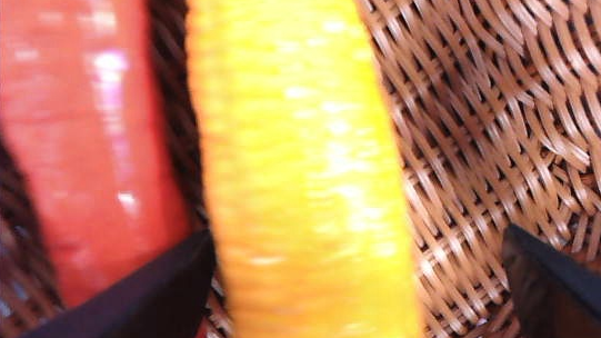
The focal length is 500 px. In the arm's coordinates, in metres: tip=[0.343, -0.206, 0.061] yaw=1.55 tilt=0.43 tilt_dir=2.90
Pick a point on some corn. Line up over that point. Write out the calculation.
Corn: pixel (302, 175)
Spot straight below the gripper: (364, 240)
Offset right in the image: about -0.014 m
Offset up in the image: about 0.017 m
Image right, in the arm's axes = (cos(yaw), sin(yaw)) = (cos(1.55), sin(1.55)) = (0.021, 1.000)
Image up, in the arm's axes = (-sin(yaw), cos(yaw)) = (-1.000, 0.021)
Move = offset right * image right + offset up * image up = -0.014 * (0.021, 1.000) + 0.017 * (-1.000, 0.021) = (-0.017, -0.014) m
New position = tip + move = (0.343, -0.206) + (-0.017, -0.014) = (0.326, -0.220) m
Distance to move = sqrt((-0.017)^2 + (-0.014)^2) = 0.022 m
Lined up already (within 0.02 m)? 0.022 >= 0.02, so no
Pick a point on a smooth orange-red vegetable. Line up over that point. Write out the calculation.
Smooth orange-red vegetable: pixel (74, 86)
Spot straight below the gripper: (364, 240)
Offset right in the image: about -0.063 m
Offset up in the image: about 0.036 m
Image right, in the arm's axes = (cos(yaw), sin(yaw)) = (cos(1.55), sin(1.55)) = (0.021, 1.000)
Image up, in the arm's axes = (-sin(yaw), cos(yaw)) = (-1.000, 0.021)
Move = offset right * image right + offset up * image up = -0.063 * (0.021, 1.000) + 0.036 * (-1.000, 0.021) = (-0.037, -0.062) m
New position = tip + move = (0.343, -0.206) + (-0.037, -0.062) = (0.306, -0.268) m
Distance to move = sqrt((-0.037)^2 + (-0.062)^2) = 0.072 m
Lined up already (within 0.02 m)? 0.072 >= 0.02, so no
